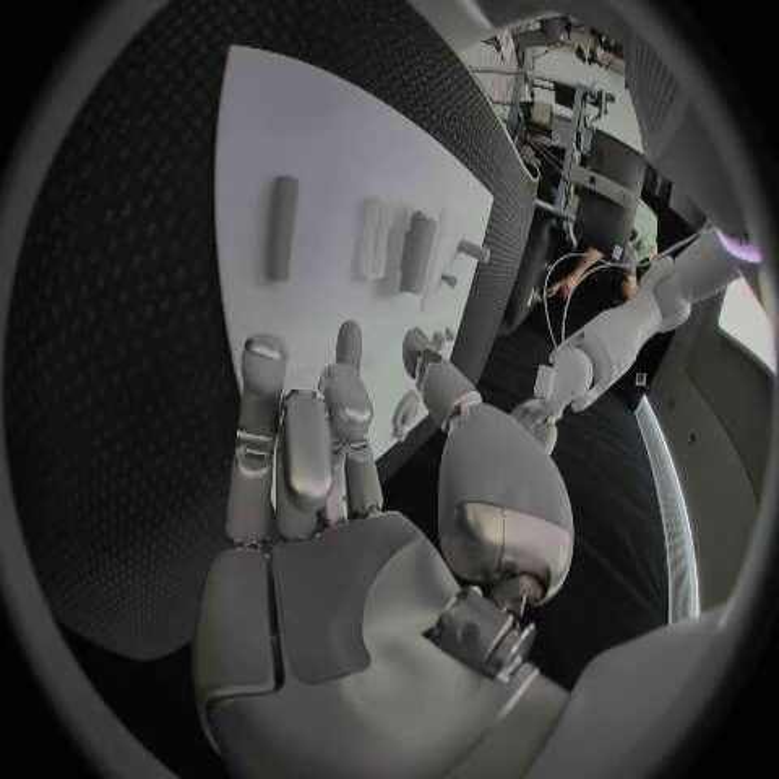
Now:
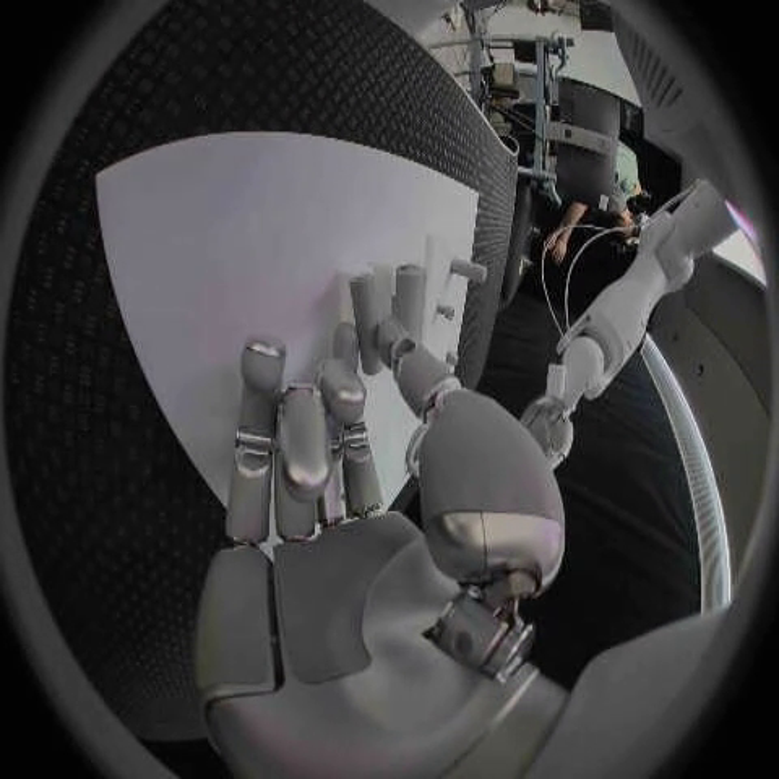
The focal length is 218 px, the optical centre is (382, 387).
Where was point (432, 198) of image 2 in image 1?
[450, 179]
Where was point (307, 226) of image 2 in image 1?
[353, 151]
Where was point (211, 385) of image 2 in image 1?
[257, 225]
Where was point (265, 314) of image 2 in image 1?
[310, 195]
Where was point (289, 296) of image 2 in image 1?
[330, 192]
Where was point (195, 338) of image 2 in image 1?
[258, 183]
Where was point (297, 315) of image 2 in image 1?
[332, 210]
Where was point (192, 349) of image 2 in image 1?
[253, 190]
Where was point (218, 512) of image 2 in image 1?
[219, 354]
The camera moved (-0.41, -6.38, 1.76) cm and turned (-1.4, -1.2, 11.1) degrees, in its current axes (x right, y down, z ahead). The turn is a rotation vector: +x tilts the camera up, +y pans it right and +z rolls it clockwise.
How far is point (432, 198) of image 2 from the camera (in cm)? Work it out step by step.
Same point in image 1: (450, 179)
Lens distortion: too large to triangulate
Estimated depth ≈ 17.9 cm
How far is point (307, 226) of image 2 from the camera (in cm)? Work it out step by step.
Same point in image 1: (353, 151)
Lens distortion: too large to triangulate
Estimated depth ≈ 10.1 cm
